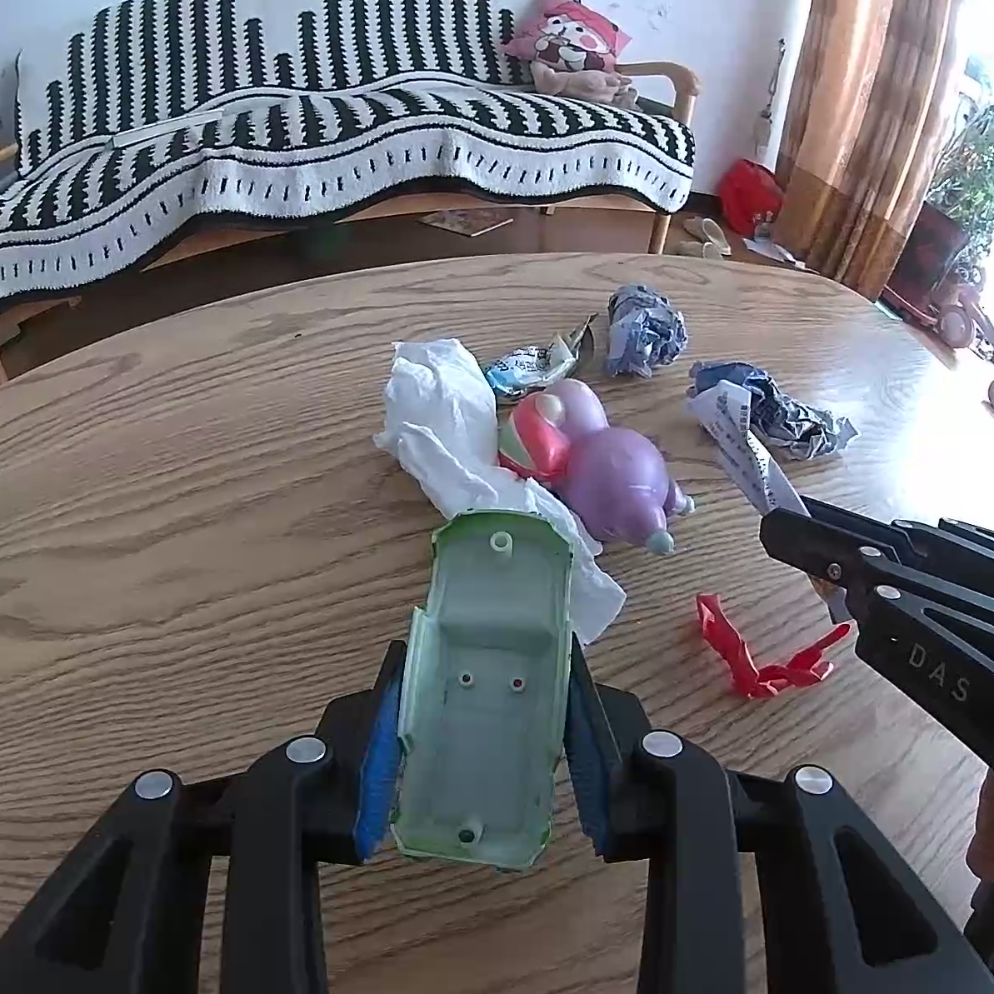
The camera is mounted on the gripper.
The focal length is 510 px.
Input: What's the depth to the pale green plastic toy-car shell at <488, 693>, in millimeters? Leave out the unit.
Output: 100
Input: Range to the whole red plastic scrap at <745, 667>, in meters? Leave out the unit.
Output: 0.157
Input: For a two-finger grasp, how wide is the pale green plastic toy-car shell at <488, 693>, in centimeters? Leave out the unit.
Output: 3.3
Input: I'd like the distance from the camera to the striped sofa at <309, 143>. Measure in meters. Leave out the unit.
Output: 0.645
